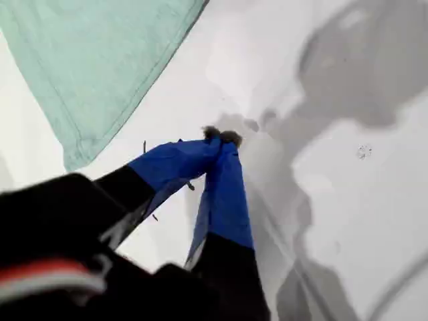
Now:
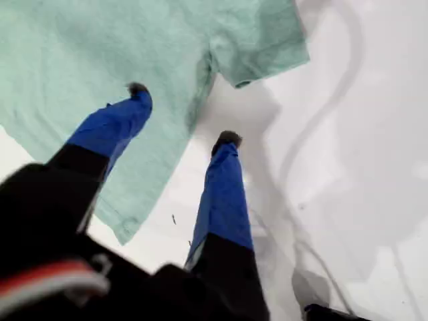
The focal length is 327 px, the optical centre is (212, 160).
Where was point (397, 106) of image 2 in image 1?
out of view
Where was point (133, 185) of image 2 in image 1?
[102, 89]
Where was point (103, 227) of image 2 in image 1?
[55, 143]
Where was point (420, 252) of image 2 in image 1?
out of view
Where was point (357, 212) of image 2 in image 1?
out of view
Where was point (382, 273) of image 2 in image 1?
out of view
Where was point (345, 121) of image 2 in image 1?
out of view
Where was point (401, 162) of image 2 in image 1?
out of view
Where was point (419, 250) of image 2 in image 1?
out of view
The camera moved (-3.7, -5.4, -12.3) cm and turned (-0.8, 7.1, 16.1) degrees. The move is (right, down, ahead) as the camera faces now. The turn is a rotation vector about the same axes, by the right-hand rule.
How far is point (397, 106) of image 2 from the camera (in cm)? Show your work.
In image 1: out of view, so can't triangulate
Estimated depth ≈ 24.9 cm
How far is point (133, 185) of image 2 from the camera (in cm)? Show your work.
In image 1: (102, 89)
Lens distortion: small
Corrected for the turn = (102, 89) rotated by (0.8, -7.1, -16.1) degrees = (37, 121)
Disparity in x = 37 − 133 = -96 px
Pixels from centre = 37 − 212 = -175 px
Depth = (focal length × move right − pixels from centre × move ahead) ÷ disparity = (327 × (-3.7) − (-175) × (-12.3)) ÷ (-96) = (-1209.9 − 2152.5) ÷ (-96) = -3362.4 ÷ (-96) = 35.0 cm
